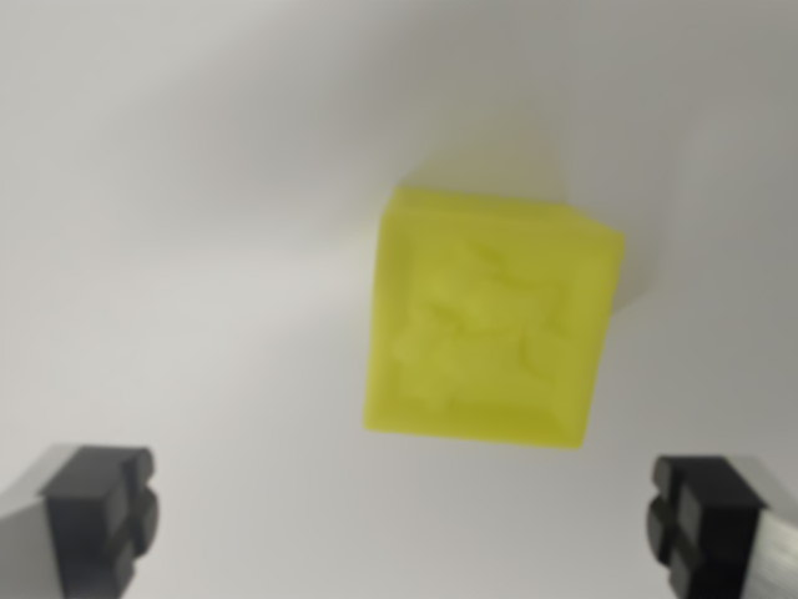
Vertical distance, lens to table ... 0.202 meters
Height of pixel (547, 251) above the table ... 0.045 meters
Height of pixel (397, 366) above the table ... 0.050 meters
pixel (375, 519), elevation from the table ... 0.000 meters
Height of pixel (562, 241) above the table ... 0.044 meters
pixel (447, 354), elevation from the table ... 0.049 meters
